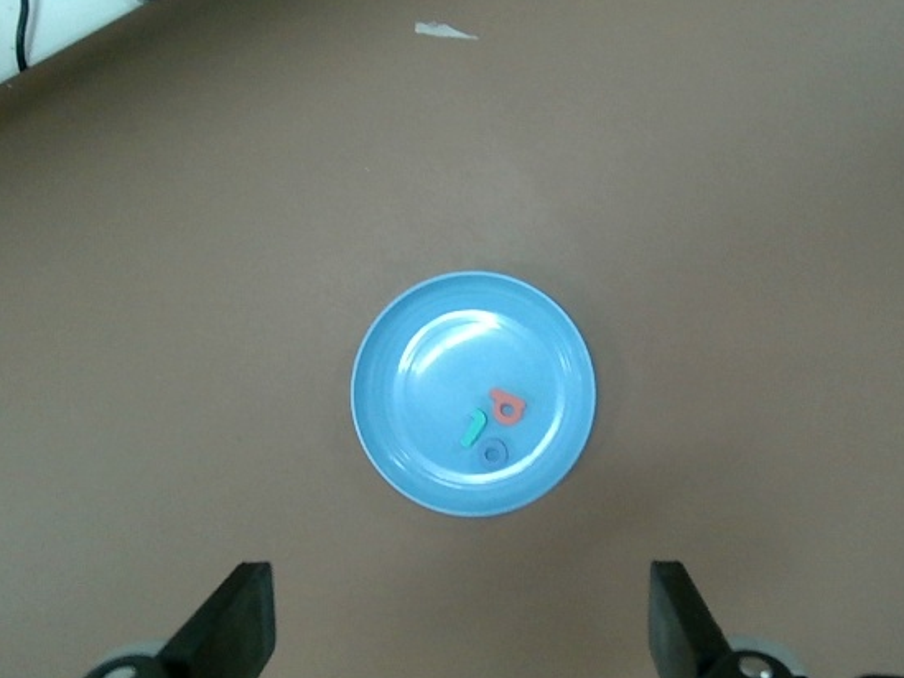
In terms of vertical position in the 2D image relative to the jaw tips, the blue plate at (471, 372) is further up.
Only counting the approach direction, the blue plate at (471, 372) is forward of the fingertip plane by 15 inches.
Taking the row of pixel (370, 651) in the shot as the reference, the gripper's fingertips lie above it.
